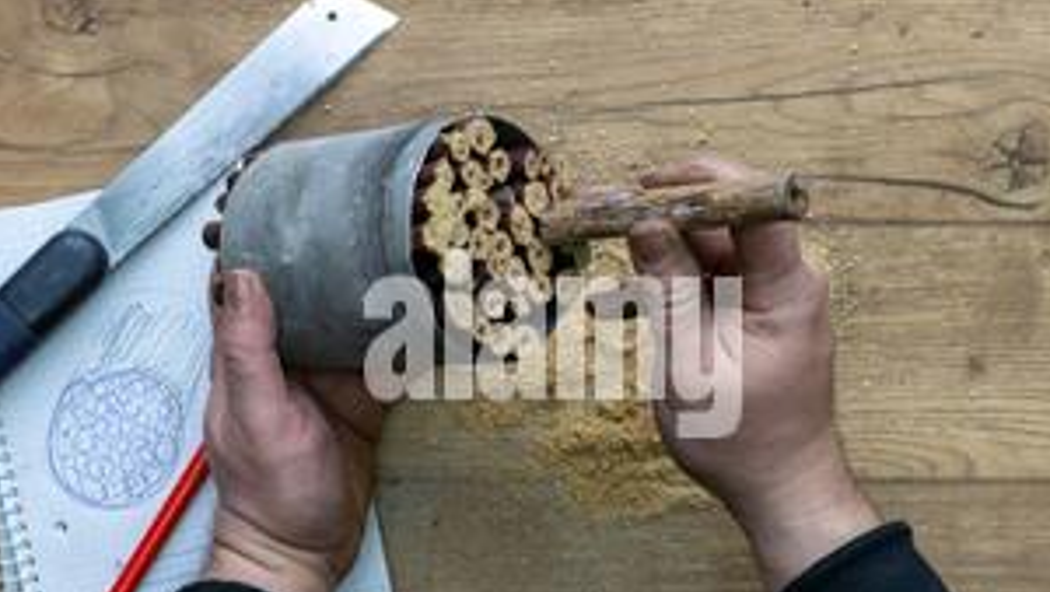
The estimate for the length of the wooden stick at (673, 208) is 104mm.
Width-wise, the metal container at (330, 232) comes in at 105mm.
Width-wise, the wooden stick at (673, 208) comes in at 15mm.
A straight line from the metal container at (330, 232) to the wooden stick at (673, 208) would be 139mm long.
